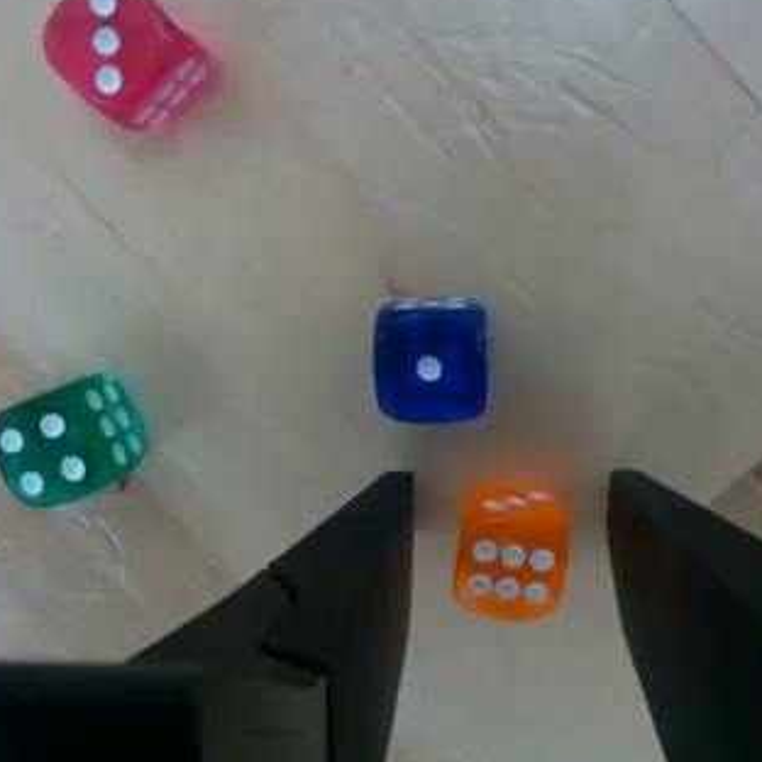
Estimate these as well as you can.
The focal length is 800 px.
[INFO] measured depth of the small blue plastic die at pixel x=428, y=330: 10 cm
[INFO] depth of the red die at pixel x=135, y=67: 9 cm
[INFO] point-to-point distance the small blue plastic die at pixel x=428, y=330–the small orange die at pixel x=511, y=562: 3 cm
